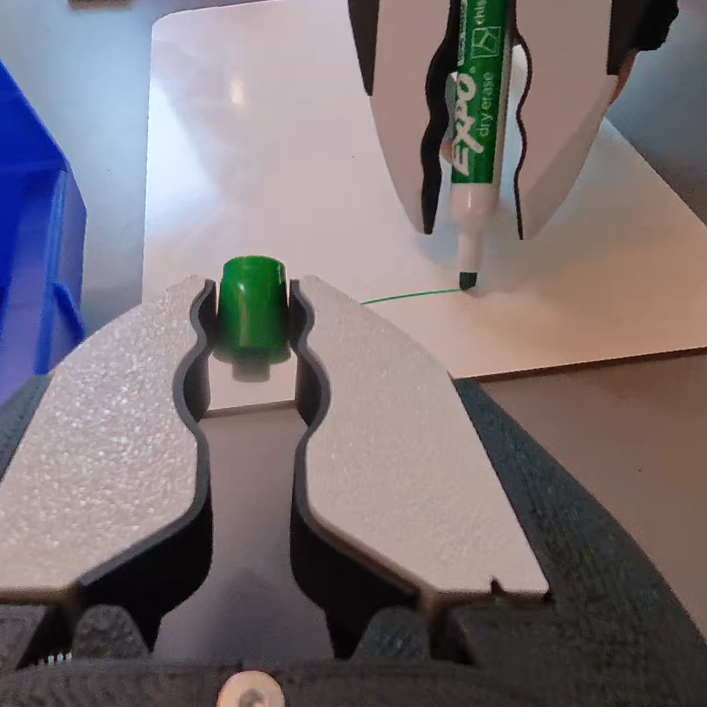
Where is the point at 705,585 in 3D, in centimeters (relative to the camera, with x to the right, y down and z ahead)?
(9.0, 6.0, 17.5)

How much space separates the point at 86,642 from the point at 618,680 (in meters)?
0.053

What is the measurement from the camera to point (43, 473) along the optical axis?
71 millimetres

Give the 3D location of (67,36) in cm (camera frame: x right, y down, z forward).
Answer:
(-19.8, -21.9, 34.6)

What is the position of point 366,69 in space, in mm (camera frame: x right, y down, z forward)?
(3, -108, 211)

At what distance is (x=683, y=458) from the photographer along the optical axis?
0.644 ft

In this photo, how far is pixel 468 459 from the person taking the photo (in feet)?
0.280

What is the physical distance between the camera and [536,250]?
24.5 cm

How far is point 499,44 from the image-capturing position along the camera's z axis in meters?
0.193

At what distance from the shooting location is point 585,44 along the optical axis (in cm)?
18.4

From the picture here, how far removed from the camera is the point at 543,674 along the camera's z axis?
63mm

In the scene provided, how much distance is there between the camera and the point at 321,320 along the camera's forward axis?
110mm

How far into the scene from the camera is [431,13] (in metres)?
0.197
